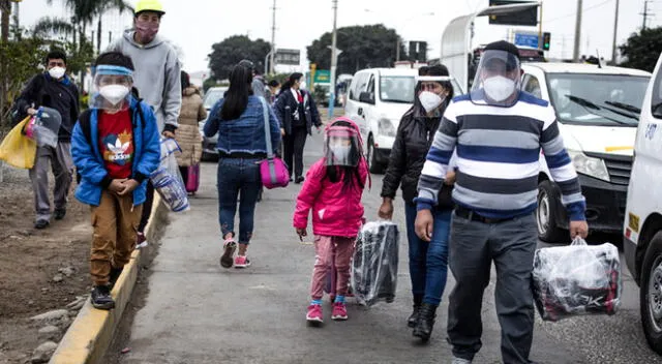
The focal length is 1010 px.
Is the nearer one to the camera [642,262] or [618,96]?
[642,262]

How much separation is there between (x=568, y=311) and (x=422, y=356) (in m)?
1.24

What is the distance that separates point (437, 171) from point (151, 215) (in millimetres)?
5711

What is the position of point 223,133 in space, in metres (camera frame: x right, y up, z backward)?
(-0.91, 0.41, -8.56)

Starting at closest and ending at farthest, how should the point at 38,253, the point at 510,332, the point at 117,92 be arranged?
the point at 510,332 → the point at 117,92 → the point at 38,253

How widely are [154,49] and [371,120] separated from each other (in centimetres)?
997

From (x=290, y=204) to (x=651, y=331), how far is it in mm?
7673

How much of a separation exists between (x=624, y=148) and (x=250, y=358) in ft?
18.5

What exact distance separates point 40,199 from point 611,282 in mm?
6689

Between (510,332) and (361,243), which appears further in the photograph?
(361,243)

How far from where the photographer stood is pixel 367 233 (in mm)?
6797

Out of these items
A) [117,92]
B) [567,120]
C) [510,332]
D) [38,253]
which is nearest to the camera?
[510,332]

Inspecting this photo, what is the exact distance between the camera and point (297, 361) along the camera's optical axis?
6.03 metres

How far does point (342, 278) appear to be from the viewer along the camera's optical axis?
7.18 metres

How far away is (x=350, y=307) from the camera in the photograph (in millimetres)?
7504

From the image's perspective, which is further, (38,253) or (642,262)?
(38,253)

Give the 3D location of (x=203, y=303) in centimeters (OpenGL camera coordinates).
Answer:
(-95, -91, -750)

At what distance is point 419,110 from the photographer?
6715 mm

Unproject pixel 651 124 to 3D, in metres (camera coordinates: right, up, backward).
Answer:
(2.19, 0.39, -6.88)

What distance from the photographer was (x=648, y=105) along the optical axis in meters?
7.07

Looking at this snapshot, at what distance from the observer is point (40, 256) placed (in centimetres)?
878

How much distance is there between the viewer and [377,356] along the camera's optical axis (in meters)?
6.22

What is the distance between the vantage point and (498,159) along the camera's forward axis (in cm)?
520
